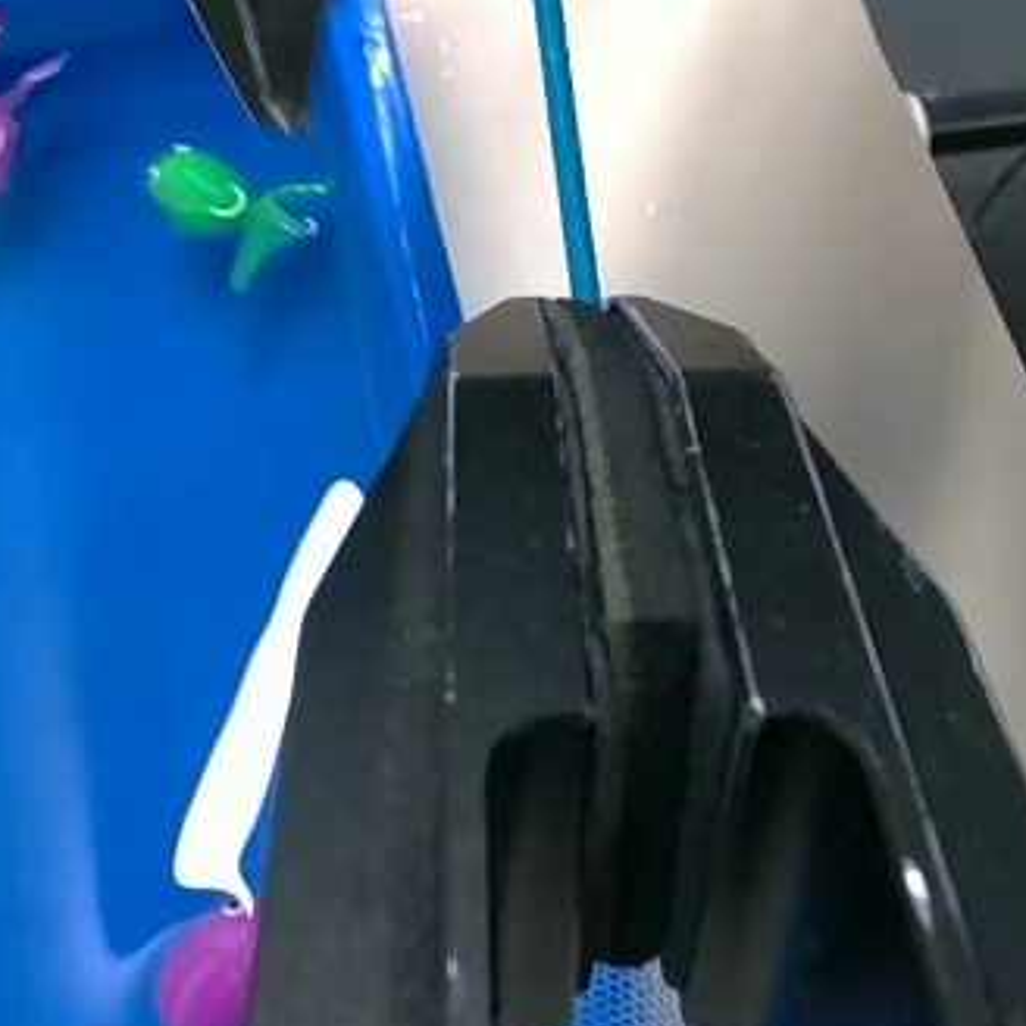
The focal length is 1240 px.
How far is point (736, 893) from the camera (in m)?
0.062
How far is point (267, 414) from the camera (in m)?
0.253
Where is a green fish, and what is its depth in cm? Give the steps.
Pixel: (201, 192)
Opposite edges: (157, 204), (302, 243)
Apparent span = √((302 − 157)² + (243 − 204)²) = 150 px
Physical span ≈ 3.1 cm
Distance = focal length × physical span / apparent span = 1240 × 3.1 / 150 = 25.6 cm
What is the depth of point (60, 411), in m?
0.256
